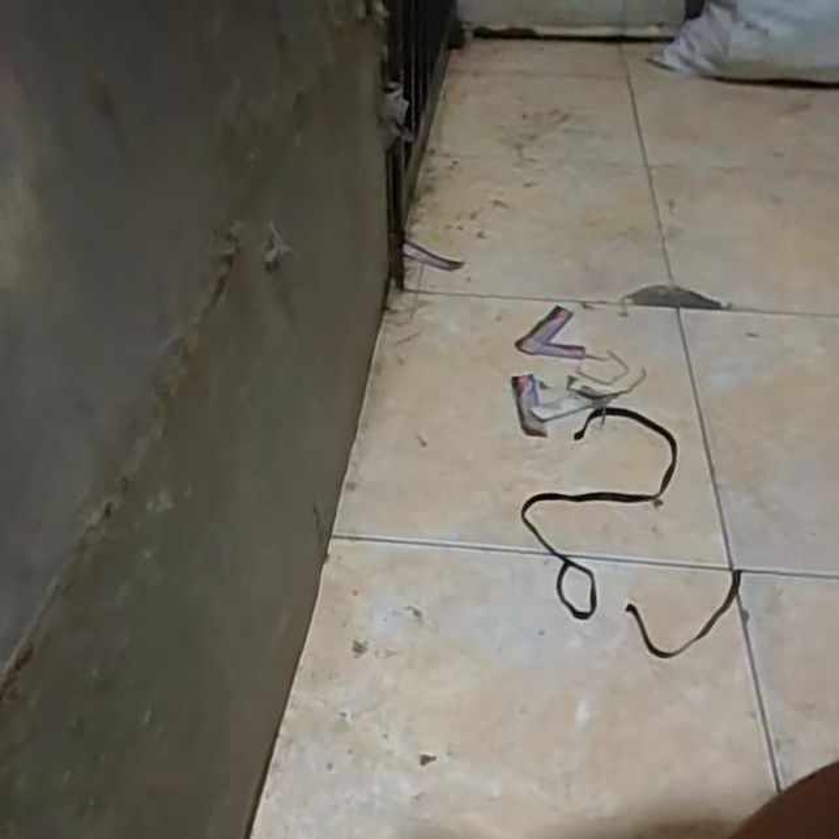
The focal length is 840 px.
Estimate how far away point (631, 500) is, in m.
0.755
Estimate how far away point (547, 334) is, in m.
0.980
